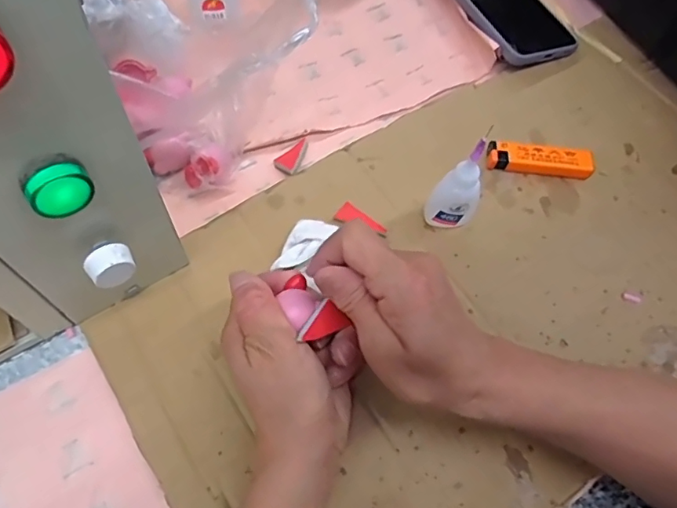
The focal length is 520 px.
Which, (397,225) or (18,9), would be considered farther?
(397,225)

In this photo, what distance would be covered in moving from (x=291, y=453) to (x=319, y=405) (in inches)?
1.08

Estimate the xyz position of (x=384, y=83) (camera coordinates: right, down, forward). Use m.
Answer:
(0.040, -0.150, 0.466)

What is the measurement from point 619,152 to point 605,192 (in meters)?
0.044

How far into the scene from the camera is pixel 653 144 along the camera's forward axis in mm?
451

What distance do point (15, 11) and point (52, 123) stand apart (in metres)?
0.051

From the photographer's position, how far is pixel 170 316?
0.348m

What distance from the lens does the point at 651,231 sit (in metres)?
0.418

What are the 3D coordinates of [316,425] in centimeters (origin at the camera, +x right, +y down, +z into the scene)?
(-1.2, 8.9, 26.7)

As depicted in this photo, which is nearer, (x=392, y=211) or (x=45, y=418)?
(x=45, y=418)

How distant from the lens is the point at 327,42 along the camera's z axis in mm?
482

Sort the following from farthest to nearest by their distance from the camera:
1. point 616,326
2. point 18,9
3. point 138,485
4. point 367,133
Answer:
point 367,133
point 616,326
point 138,485
point 18,9

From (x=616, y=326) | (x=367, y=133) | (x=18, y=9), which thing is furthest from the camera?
(x=367, y=133)

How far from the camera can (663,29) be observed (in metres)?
0.473

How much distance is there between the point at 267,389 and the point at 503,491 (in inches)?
6.49

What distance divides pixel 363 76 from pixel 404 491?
0.338 meters

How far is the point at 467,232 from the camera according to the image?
1.309 feet

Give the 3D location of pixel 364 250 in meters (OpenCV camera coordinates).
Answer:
(0.013, -0.002, 0.263)

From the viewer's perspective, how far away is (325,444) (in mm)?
270

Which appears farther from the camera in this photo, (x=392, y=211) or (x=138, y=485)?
(x=392, y=211)

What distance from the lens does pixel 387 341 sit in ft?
0.863

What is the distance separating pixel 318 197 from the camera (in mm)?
401

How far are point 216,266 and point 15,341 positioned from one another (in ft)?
0.446
